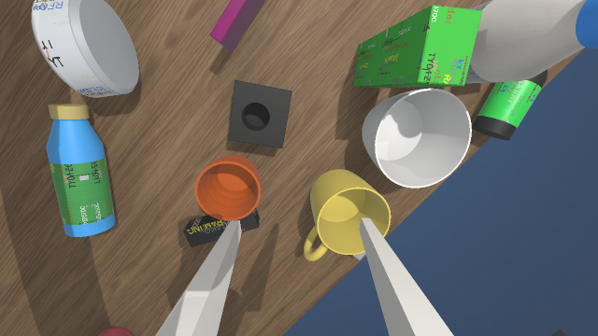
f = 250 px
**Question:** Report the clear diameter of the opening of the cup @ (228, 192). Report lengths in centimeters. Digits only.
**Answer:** 6

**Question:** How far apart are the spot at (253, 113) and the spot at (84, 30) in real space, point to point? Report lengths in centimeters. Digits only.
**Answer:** 16

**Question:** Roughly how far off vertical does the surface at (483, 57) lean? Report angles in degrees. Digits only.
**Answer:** 1

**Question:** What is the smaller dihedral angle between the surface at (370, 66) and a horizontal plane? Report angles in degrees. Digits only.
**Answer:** 90

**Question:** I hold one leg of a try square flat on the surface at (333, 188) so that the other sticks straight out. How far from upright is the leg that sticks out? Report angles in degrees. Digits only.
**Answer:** 89

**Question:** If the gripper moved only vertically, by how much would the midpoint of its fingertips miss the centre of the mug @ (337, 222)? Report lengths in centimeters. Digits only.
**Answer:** 10

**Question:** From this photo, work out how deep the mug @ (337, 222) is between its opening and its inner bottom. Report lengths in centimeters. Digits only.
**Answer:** 7

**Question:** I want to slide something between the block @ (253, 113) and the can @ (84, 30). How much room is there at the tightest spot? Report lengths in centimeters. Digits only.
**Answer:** 10

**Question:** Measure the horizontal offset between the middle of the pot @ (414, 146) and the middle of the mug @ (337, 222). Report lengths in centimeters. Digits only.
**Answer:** 11

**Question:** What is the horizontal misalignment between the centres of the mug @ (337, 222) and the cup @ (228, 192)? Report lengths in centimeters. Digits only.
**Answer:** 14

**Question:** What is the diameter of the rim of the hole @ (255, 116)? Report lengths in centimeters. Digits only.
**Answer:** 3

